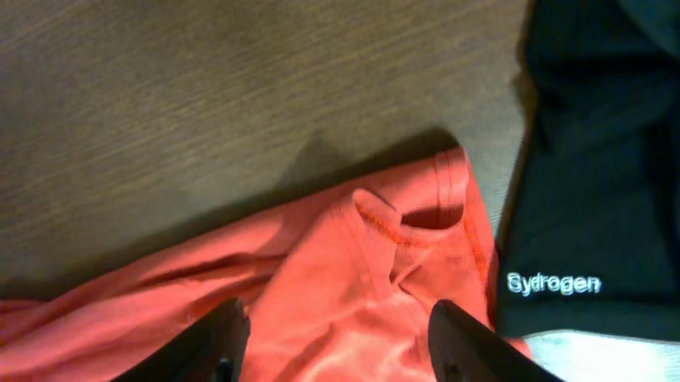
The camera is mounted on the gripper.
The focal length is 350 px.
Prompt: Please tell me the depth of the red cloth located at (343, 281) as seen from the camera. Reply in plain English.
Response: 7.2 in from the camera.

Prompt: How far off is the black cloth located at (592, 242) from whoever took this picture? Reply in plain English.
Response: It's roughly 7.0 in from the lens.

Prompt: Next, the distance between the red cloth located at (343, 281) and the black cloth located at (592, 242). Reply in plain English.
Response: About 5.2 in.

